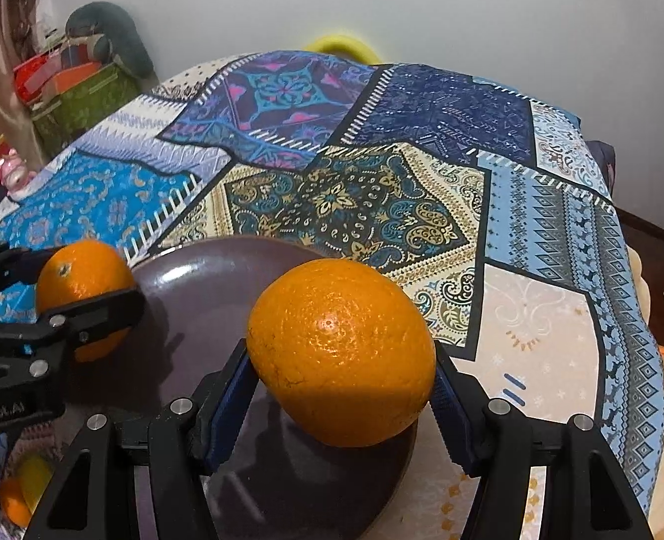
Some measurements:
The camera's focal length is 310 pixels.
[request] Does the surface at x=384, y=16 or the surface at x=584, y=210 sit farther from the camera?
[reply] The surface at x=384, y=16.
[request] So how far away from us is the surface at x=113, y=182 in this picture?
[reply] 251 mm.
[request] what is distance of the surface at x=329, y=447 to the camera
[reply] 118 mm.
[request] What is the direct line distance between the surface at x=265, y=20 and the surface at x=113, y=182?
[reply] 1045 mm.
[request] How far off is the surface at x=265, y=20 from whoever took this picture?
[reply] 858 mm.
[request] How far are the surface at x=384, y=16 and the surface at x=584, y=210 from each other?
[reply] 995 mm.
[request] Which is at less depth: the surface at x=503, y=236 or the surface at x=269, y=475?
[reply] The surface at x=269, y=475.
